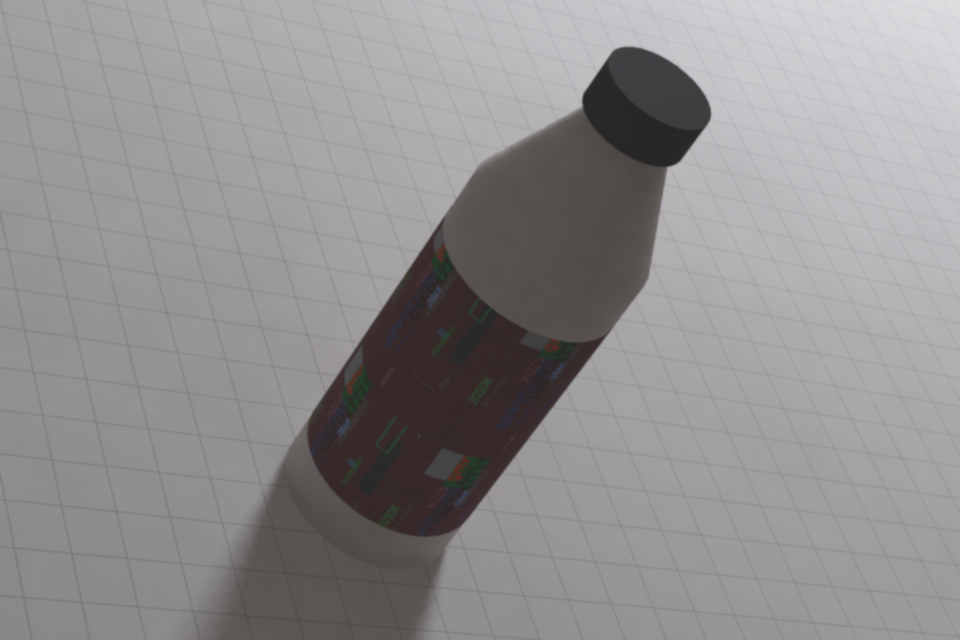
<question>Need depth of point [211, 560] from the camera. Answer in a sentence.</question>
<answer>I'd say 633 millimeters.</answer>
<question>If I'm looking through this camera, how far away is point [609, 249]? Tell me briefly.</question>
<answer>Looks like 597 millimeters.</answer>
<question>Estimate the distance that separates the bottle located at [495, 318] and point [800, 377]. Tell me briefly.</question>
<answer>Roughly 258 millimeters.</answer>
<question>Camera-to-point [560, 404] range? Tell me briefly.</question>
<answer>758 millimeters from the camera.</answer>
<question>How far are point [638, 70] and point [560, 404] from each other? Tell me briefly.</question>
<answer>About 190 millimeters, straight-line.</answer>
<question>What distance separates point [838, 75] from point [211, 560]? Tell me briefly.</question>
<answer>Around 478 millimeters, point to point.</answer>
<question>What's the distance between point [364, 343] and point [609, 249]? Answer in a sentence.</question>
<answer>The distance is about 84 millimeters.</answer>
